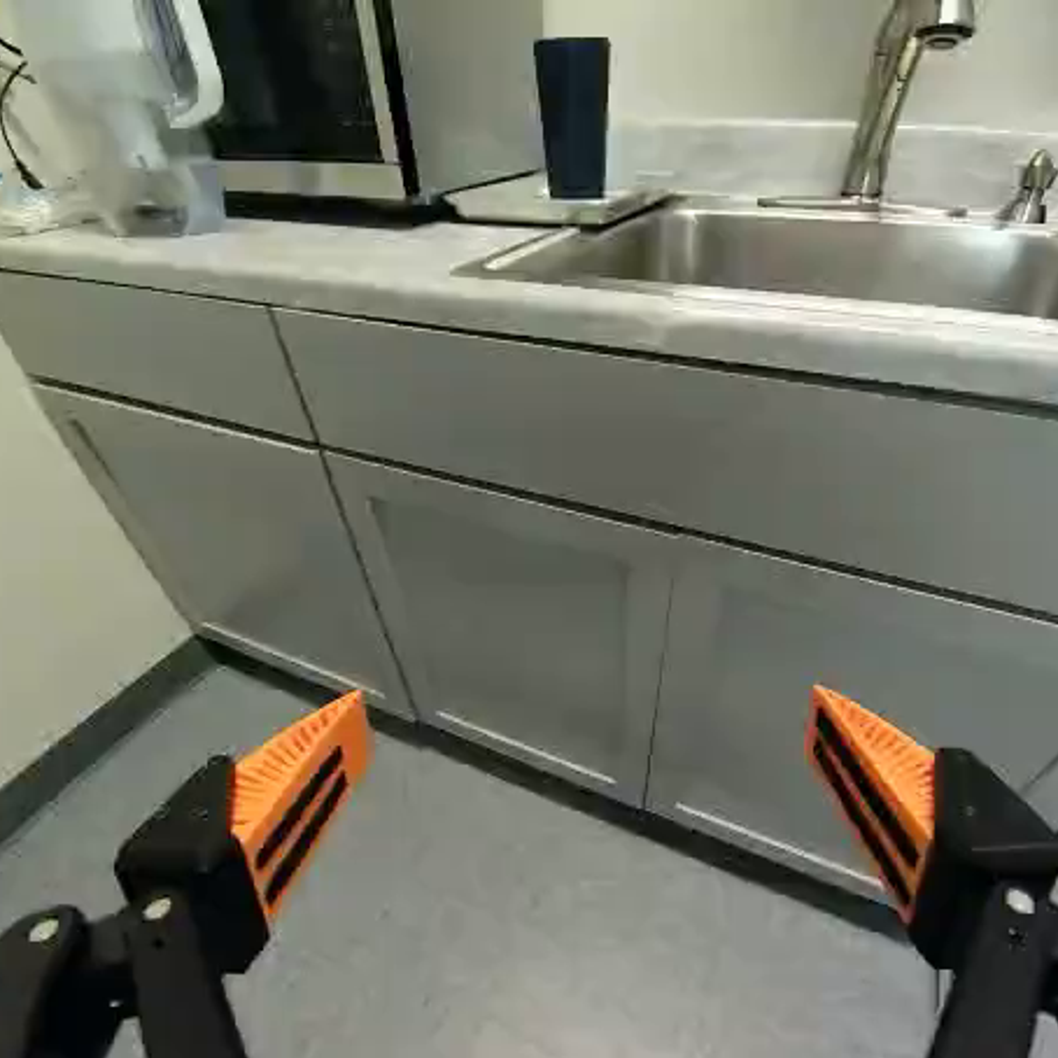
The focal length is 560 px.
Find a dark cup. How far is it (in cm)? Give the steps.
Location: (569, 64)
Edge pixels: (541, 118), (607, 118)
Span in the image = 607 - 541 = 66 px
Physical span ≈ 7.6 cm
Depth = focal length * physical span / span in the image = 560 * 7.6 / 66 = 64.5 cm
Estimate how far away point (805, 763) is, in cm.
69.4
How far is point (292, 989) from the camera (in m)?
0.810
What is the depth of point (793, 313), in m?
0.401
